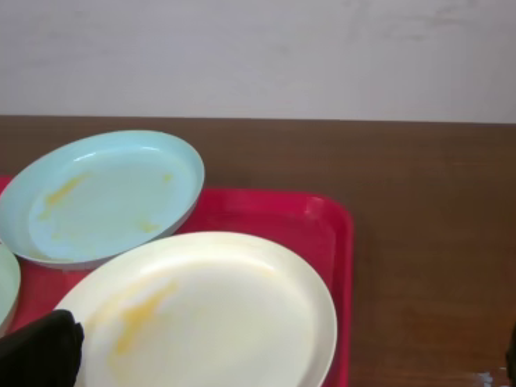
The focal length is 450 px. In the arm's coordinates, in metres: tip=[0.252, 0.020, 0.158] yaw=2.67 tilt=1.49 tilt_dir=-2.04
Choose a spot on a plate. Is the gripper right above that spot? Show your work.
Plate: pixel (204, 311)
Going straight down, the gripper lands: below the picture
Offset right in the picture: about -0.069 m
Offset up in the picture: about 0.166 m
Picture right, in the arm's axes = (cos(yaw), sin(yaw)) = (cos(2.67), sin(2.67)) = (-0.891, 0.454)
Picture up, in the arm's axes = (-sin(yaw), cos(yaw)) = (-0.454, -0.891)
Move = offset right * picture right + offset up * picture up = -0.069 * (-0.891, 0.454) + 0.166 * (-0.454, -0.891) = (-0.014, -0.179) m
Target = tip + move = (0.252, 0.020) + (-0.014, -0.179) = (0.238, -0.159) m
Length of the move = sqrt((-0.014)^2 + (-0.179)^2) = 0.180 m
Lined up (within 0.02 m)? 0.180 >= 0.02, so no
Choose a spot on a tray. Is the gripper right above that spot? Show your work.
Tray: pixel (303, 221)
Going straight down, the gripper lands: below the picture
Offset right in the picture: about 0.002 m
Offset up in the picture: about 0.277 m
Picture right, in the arm's axes = (cos(yaw), sin(yaw)) = (cos(2.67), sin(2.67)) = (-0.891, 0.454)
Picture up, in the arm's axes = (-sin(yaw), cos(yaw)) = (-0.454, -0.891)
Move = offset right * picture right + offset up * picture up = 0.002 * (-0.891, 0.454) + 0.277 * (-0.454, -0.891) = (-0.128, -0.246) m
Target = tip + move = (0.252, 0.020) + (-0.128, -0.246) = (0.124, -0.226) m
Length of the move = sqrt((-0.128)^2 + (-0.246)^2) = 0.277 m
Lined up (within 0.02 m)? 0.277 >= 0.02, so no
